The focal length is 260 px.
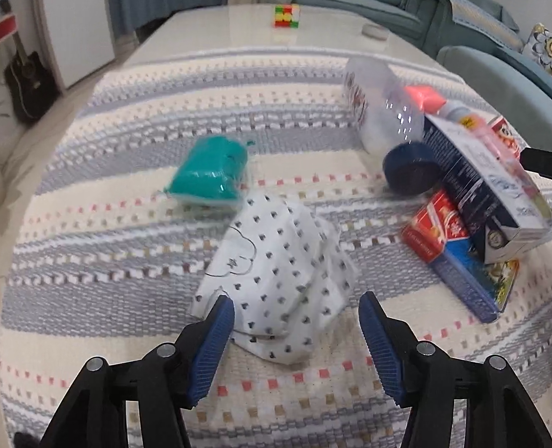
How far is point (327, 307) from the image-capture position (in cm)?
12.6

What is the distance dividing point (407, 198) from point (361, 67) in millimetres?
133

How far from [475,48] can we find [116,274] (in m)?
1.520

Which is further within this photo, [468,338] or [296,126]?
[296,126]

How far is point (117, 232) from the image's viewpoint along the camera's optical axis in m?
0.151

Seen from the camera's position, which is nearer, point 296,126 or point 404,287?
point 404,287

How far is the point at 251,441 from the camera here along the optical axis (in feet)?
0.296

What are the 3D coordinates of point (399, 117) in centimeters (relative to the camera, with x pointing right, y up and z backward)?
(8.9, 8.0, -16.3)

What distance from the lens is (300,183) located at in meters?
0.179

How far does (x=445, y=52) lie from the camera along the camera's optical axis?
814 mm

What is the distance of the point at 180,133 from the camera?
209mm

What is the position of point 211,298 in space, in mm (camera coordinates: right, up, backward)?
(-33, -37, -124)

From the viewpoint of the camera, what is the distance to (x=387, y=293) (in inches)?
5.34

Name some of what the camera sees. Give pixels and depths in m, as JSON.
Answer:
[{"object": "pale table", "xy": [222, 24], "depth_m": 0.482}, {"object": "woven striped cloth", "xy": [129, 251], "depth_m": 0.144}, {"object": "crumpled dotted white wrapper", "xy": [281, 268], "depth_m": 0.135}]

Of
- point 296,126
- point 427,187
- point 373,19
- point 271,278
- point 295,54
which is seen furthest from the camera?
point 373,19

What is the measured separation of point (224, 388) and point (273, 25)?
664 millimetres

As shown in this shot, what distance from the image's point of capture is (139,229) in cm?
15.4

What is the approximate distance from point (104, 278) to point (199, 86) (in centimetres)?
23.1
